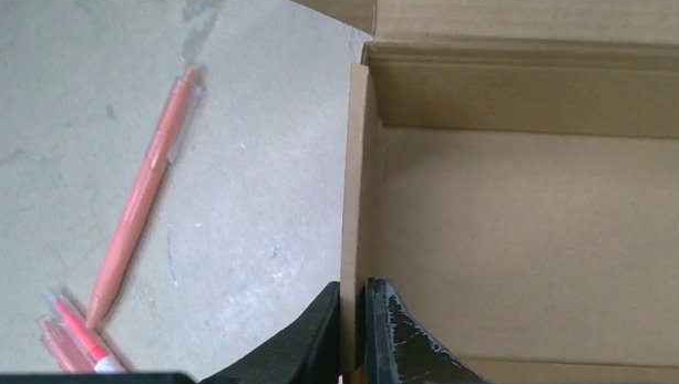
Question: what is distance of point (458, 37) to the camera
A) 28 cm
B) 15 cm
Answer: B) 15 cm

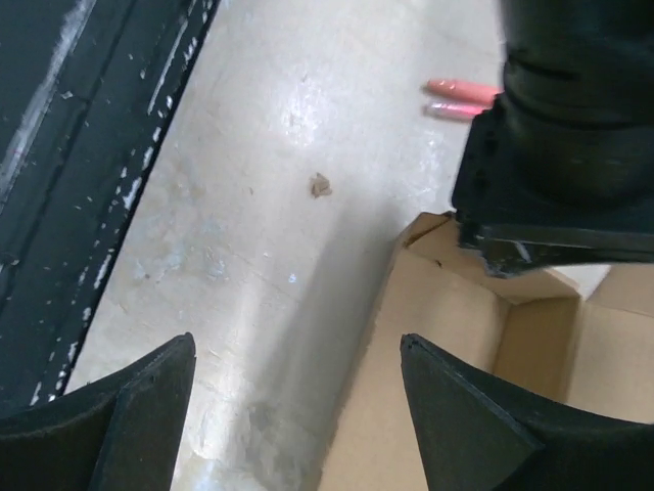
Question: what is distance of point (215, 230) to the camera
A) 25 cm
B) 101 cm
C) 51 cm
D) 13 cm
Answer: A) 25 cm

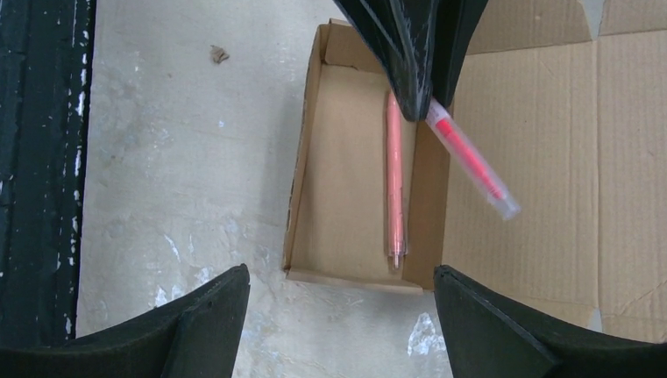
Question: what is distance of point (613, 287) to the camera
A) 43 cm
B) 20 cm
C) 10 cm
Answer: B) 20 cm

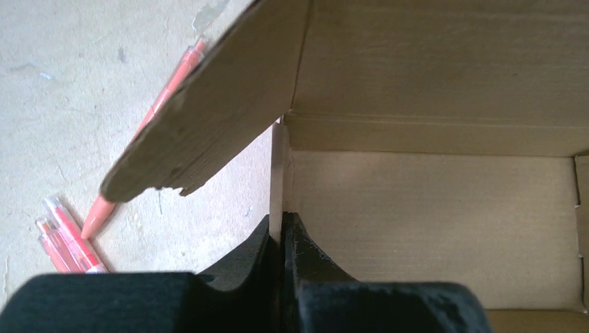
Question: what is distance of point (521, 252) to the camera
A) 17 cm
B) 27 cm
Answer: A) 17 cm

